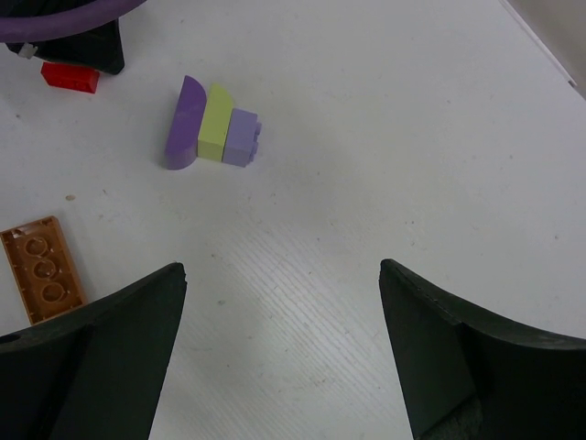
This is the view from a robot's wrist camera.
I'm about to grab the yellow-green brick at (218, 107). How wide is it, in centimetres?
Maybe 1.8cm.
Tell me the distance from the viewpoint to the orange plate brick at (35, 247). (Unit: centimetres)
About 23.4cm from the camera.
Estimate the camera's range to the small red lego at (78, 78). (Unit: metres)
The camera is 0.259m from the small red lego at (78, 78).
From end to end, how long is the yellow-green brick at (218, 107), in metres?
Roughly 0.054m at its longest.
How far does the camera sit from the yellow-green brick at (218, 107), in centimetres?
Somewhere near 26.3cm.
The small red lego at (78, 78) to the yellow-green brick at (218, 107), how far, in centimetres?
Approximately 10.3cm.
